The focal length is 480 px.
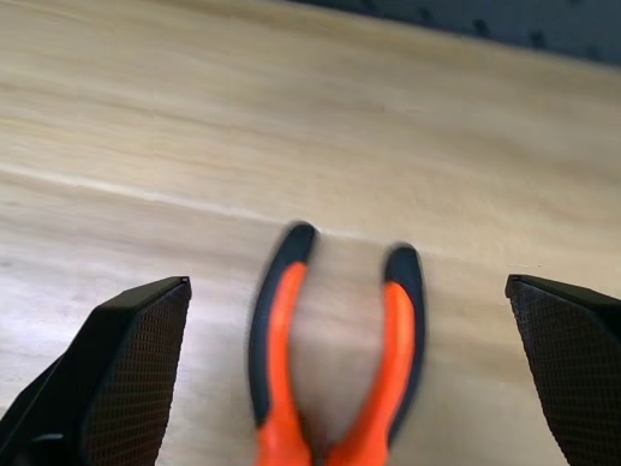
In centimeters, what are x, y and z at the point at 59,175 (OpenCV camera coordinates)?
(-9.4, -2.1, 17.5)

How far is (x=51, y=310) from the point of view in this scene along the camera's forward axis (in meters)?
0.157

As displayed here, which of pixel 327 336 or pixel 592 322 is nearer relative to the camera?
pixel 592 322

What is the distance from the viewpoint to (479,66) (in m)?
0.212

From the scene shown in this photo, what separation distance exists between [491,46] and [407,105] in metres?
0.053

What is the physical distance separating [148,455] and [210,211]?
11.0 cm

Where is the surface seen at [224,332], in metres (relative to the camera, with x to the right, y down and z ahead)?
(-0.030, 0.034, 0.161)

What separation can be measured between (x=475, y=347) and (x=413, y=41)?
135 millimetres

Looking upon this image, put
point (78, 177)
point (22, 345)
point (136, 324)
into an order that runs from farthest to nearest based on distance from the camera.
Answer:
1. point (78, 177)
2. point (22, 345)
3. point (136, 324)

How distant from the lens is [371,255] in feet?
0.578

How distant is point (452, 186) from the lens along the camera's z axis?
0.622 feet

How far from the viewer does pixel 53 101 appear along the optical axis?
186 mm

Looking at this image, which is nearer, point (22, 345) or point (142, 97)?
point (22, 345)

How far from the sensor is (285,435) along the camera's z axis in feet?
0.453

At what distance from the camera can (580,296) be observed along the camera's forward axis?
8.2cm

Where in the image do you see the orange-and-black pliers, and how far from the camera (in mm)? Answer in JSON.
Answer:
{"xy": [363, 448], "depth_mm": 139}

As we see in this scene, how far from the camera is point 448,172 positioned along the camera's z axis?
19.2 cm

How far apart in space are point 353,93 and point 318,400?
12.4 cm
